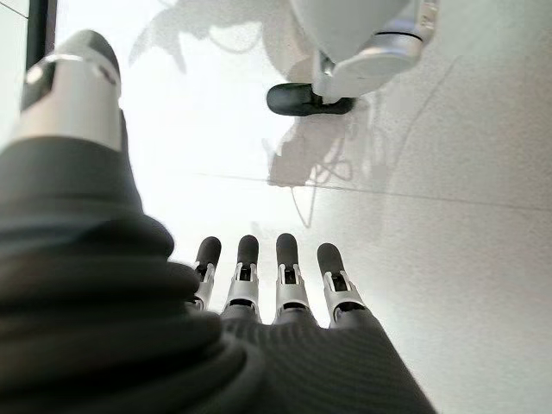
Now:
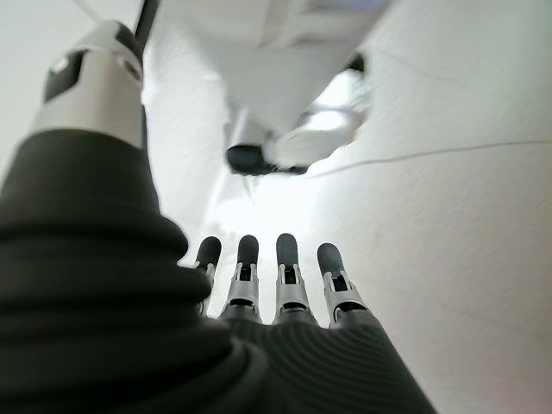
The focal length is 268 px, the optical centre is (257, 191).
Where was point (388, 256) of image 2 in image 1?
[327, 152]
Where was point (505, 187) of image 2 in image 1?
[437, 54]
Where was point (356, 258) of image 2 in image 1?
[296, 160]
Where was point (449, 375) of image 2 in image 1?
[416, 258]
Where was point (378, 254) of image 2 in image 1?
[316, 152]
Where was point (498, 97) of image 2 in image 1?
out of view
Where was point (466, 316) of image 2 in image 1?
[421, 195]
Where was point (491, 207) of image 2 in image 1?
[425, 78]
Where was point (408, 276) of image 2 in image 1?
[351, 167]
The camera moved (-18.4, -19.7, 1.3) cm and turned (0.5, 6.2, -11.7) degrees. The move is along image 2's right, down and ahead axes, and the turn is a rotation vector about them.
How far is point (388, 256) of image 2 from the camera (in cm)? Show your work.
Same point in image 1: (327, 152)
Lens distortion: small
With the camera's turn undone = (327, 152) rotated by (-0.5, -6.2, 11.7) degrees = (303, 167)
Disparity in y = 167 - 256 = -89 px
Pixels from centre = 167 - 191 = -24 px
Depth = (focal length * move down - pixels from centre * move ahead) / disparity = (268 * (-19.7) - (-24) * 1.3) / (-89) = (-5279.6 - (-31.2)) / (-89) = -5248.4 / (-89) = 59.0 cm
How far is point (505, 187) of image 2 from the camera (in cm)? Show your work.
Same point in image 1: (437, 54)
Lens distortion: too large to triangulate
Depth by eye: about 61.1 cm
